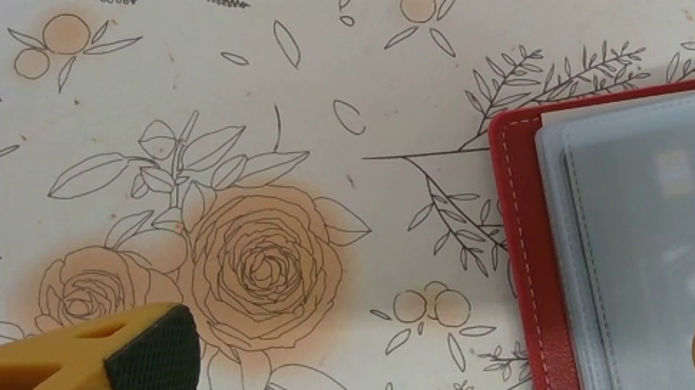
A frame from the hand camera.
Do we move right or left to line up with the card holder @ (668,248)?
Right.

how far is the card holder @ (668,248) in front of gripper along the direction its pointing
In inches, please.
Approx. 1.5 inches.

